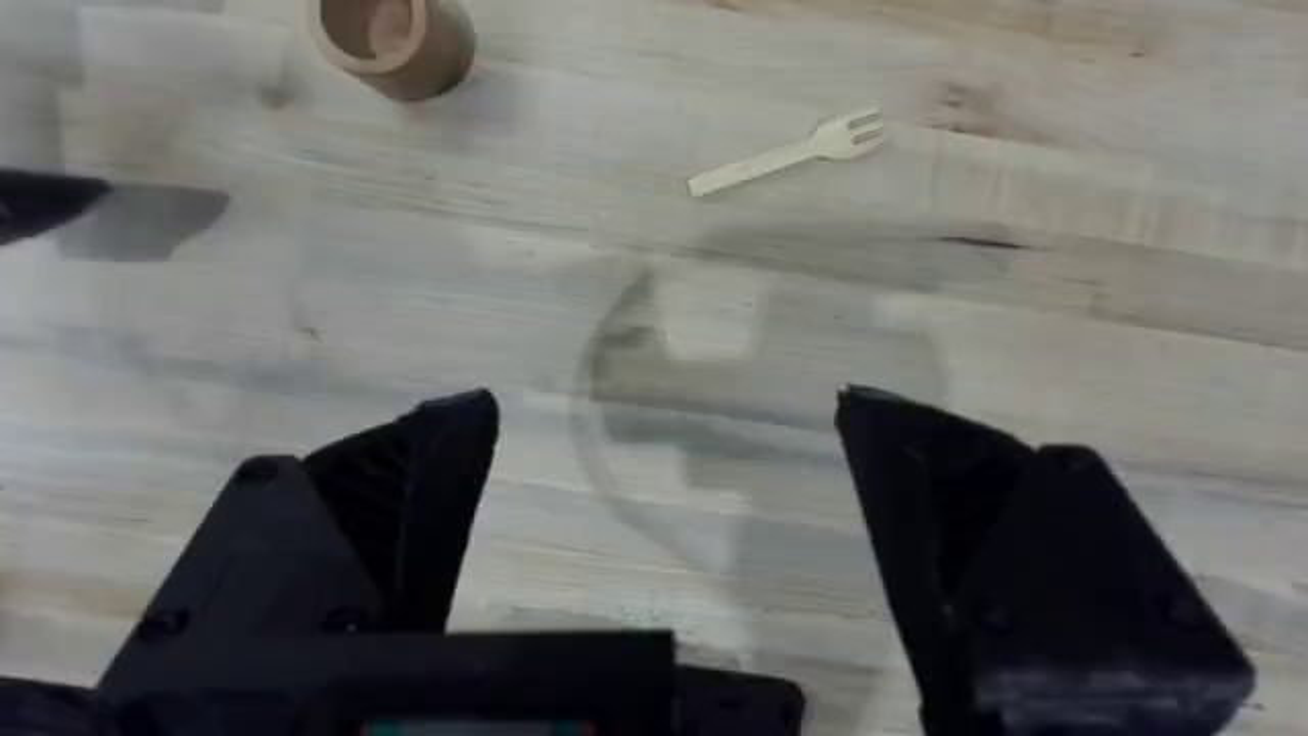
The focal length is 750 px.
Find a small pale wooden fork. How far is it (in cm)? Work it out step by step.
Location: (847, 135)
Opposite edges: (686, 182), (881, 126)
Size in the image = √((881 - 686)² + (182 - 126)²) = 203 px
Actual size ≈ 11.2 cm
Distance = focal length · actual size / size in the image = 750 · 11.2 / 203 = 41.4 cm
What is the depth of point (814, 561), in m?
0.443
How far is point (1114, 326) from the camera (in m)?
0.425
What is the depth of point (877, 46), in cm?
41.0
